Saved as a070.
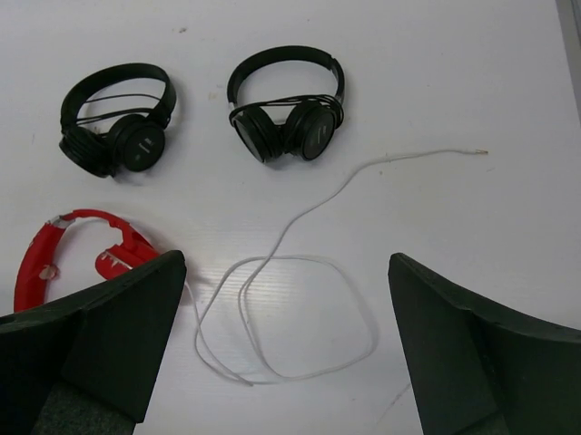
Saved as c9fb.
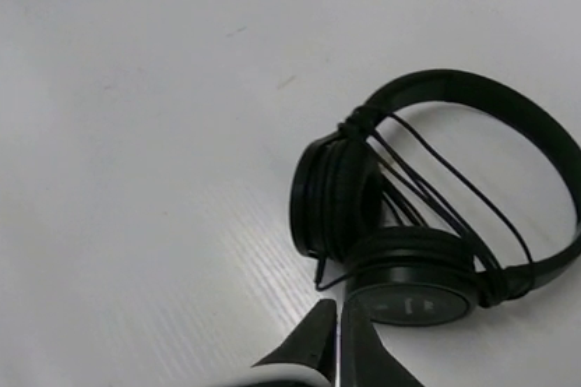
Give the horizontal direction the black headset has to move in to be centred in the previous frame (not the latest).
right
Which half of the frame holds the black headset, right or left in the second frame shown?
right
